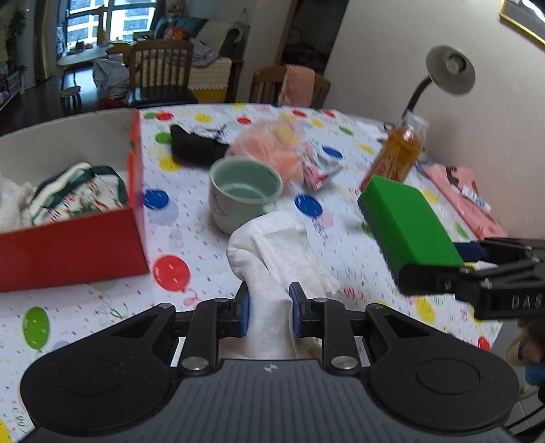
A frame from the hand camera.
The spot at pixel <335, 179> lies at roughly 18.7 in from the camera.
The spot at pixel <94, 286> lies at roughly 9.0 in from the camera.
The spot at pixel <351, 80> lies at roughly 39.7 in from the camera.
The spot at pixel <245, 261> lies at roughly 5.7 in from the camera.
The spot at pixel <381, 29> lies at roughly 30.1 in from the camera.
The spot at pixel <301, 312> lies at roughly 3.9 in from the camera.
